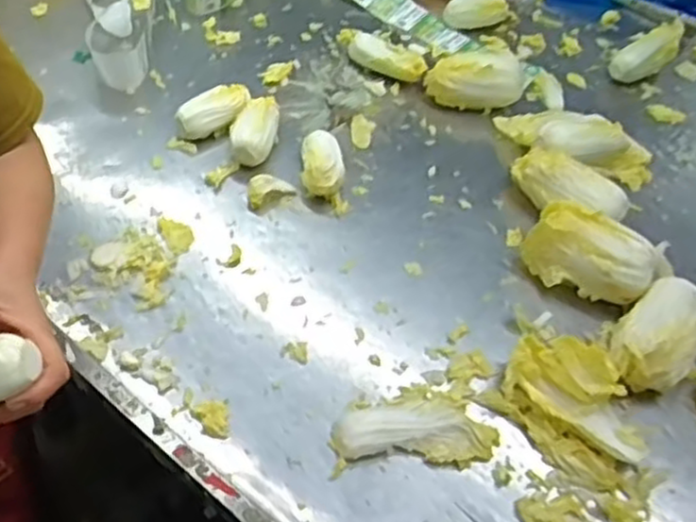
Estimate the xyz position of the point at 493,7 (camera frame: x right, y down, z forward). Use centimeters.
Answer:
(22.7, -40.1, 120.8)

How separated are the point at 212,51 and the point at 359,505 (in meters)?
0.72

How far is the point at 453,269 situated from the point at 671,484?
31.8 centimetres

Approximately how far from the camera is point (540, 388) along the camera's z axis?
798 mm

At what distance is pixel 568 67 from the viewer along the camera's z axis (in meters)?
1.19

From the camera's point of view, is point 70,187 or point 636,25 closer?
point 70,187

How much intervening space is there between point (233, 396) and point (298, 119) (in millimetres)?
436

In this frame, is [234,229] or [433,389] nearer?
[433,389]

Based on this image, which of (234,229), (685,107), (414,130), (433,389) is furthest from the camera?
(685,107)

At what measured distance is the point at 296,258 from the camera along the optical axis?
881 mm

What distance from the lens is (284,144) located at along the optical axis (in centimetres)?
99.9

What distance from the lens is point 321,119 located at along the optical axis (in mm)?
1031

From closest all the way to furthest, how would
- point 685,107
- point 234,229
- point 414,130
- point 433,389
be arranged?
point 433,389, point 234,229, point 414,130, point 685,107

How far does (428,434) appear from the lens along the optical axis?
74.9cm

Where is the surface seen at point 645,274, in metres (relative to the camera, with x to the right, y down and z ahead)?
(0.330, 0.015, 0.870)

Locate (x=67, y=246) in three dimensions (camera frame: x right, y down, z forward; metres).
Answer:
(-0.324, -0.017, 0.829)

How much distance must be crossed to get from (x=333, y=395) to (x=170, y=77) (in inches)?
21.70

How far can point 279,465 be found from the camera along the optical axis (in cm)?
71.1

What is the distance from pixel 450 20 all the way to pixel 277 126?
0.40 metres

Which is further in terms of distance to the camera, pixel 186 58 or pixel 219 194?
pixel 186 58

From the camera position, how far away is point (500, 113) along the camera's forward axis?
1096mm

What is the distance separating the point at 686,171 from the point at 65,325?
0.86 m

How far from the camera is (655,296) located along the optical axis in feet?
2.85
